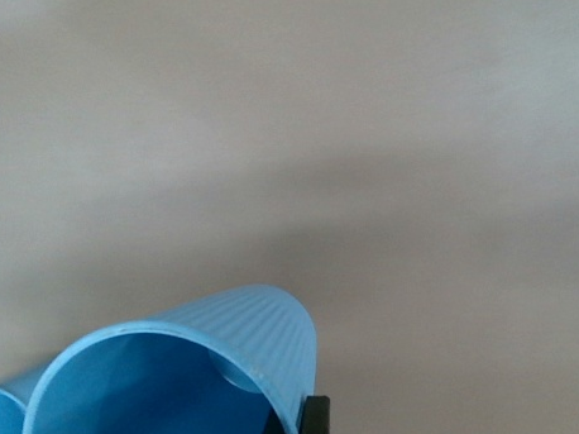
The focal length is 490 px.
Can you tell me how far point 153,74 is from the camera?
1.512 ft

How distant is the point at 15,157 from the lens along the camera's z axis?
20.71 inches

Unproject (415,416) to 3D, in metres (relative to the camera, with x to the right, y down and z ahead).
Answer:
(0.117, 0.187, 0.439)

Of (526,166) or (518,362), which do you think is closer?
(526,166)

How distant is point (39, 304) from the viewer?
552 millimetres

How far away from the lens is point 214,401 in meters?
0.22

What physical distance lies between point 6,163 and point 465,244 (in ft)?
1.52

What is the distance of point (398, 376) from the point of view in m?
0.44

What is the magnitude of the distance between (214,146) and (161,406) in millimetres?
295

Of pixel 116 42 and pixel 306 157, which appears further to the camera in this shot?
pixel 116 42

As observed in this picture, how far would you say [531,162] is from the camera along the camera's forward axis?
0.37m

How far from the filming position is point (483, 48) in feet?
1.21

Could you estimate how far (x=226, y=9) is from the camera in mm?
429

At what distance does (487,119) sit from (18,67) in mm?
442

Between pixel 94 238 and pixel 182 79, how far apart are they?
188mm

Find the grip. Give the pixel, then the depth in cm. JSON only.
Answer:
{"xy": [306, 413], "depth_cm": 14.3}

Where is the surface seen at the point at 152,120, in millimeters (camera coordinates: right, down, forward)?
(-126, -88, 470)

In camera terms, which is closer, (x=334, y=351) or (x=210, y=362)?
(x=210, y=362)
